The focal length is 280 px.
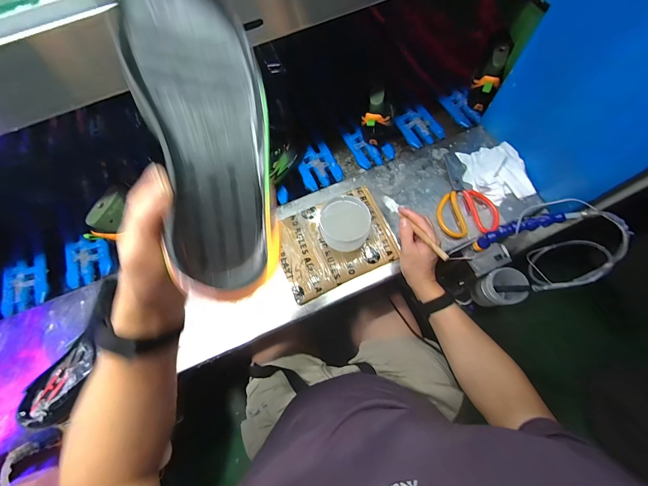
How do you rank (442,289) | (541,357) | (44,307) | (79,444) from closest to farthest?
(79,444) → (442,289) → (44,307) → (541,357)

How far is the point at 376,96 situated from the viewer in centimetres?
60.3

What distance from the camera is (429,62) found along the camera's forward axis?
84.0cm

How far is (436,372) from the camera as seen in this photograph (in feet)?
1.90

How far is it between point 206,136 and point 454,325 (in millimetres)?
452

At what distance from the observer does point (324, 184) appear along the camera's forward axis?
0.69m

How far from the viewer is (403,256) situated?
509 mm

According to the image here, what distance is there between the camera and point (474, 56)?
740 millimetres

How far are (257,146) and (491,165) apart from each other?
58.4cm

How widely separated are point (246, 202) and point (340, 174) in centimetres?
48.4

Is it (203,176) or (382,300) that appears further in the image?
(382,300)

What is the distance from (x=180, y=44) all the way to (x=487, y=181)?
613 millimetres

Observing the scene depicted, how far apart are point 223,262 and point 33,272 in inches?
28.87

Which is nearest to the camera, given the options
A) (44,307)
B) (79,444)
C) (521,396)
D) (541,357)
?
(79,444)

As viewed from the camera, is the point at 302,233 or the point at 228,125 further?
the point at 302,233

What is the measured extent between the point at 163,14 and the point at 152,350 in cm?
28.8

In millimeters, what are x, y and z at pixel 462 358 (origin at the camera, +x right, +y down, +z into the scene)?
(223, 187, 457)

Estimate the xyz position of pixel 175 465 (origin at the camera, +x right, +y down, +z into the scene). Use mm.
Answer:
(-491, 735, 931)

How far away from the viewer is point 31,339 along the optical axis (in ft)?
1.84

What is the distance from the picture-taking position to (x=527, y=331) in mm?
1544

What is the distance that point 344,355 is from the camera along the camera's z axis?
110.2 centimetres

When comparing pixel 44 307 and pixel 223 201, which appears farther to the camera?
pixel 44 307

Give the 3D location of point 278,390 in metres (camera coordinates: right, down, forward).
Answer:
(-0.098, 0.320, 0.613)
